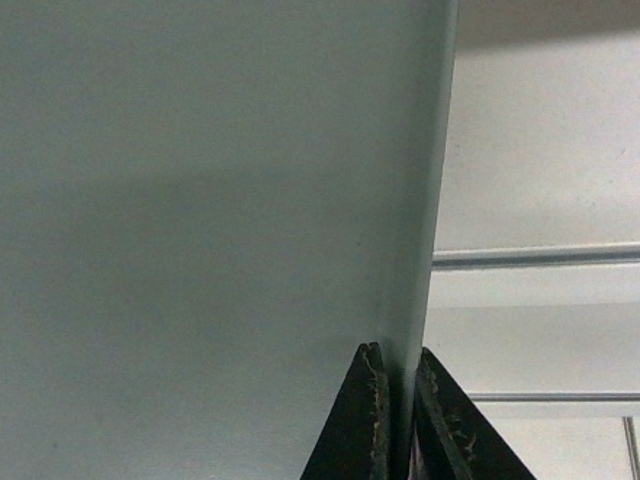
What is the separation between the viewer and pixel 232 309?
0.395ft

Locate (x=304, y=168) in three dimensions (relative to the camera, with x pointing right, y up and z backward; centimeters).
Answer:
(-0.3, 1.6, -12.7)

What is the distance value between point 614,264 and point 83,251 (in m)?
0.220

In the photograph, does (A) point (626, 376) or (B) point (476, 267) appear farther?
(A) point (626, 376)

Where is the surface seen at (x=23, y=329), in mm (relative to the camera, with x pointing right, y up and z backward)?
(-67, -20, -133)

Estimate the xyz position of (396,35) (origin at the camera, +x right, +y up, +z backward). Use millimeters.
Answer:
(17, 46, -131)

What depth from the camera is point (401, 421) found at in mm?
90

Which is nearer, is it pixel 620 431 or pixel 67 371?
pixel 67 371

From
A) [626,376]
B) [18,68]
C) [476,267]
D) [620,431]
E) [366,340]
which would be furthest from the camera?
[620,431]

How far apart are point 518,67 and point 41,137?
10.16 inches

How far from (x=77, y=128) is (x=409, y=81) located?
0.085 meters

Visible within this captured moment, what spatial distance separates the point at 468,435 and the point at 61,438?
8.7 centimetres

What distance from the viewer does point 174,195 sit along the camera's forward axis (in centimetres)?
13.4

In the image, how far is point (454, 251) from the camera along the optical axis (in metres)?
0.272

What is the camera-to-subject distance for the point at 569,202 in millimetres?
269

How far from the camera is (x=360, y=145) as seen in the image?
124 millimetres

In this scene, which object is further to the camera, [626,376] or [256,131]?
[626,376]

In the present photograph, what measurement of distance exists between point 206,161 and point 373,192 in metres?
0.041

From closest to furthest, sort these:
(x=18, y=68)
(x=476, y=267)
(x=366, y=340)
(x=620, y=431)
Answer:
(x=366, y=340), (x=18, y=68), (x=476, y=267), (x=620, y=431)

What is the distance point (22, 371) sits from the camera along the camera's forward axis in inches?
5.11

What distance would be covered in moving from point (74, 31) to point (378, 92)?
90 millimetres

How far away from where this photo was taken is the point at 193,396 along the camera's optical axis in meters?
0.116

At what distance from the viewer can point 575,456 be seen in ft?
2.195
